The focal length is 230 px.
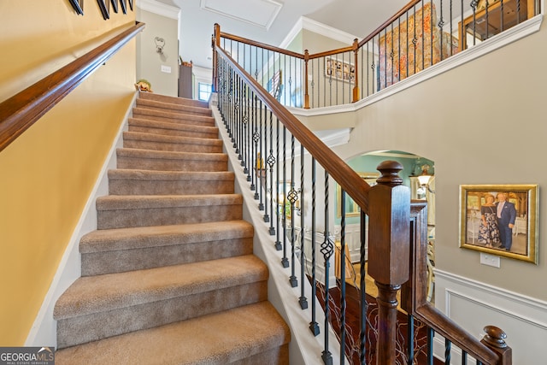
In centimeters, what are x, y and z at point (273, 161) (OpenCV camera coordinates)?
(0, -14, 153)

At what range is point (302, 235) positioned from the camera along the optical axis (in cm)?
124

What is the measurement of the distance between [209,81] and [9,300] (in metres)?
7.77

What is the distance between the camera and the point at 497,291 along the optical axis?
1.94m

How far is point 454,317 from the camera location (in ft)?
7.50

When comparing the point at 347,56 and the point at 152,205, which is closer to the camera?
the point at 152,205

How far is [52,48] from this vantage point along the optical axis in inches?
37.2

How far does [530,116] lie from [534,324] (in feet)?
5.16

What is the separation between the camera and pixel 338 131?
3781 mm

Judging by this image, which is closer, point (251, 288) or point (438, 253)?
point (251, 288)

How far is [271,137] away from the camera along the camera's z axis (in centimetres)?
152

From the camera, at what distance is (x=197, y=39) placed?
18.4ft

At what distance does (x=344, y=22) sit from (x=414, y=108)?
11.2 feet

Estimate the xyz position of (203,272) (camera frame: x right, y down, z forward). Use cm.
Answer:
(-36, 47, 119)

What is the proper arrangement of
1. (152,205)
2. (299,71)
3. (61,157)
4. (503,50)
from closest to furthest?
(61,157), (152,205), (503,50), (299,71)

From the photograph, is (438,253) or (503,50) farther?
(438,253)

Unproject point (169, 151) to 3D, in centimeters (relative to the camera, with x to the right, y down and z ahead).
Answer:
(-94, -28, 208)

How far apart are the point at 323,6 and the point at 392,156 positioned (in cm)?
377

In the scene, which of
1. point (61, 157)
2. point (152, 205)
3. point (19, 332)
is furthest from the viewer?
point (152, 205)

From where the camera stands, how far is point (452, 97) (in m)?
2.24

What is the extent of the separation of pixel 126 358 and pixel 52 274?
0.46 m

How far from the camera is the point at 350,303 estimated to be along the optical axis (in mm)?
3672

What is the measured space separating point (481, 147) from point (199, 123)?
285cm
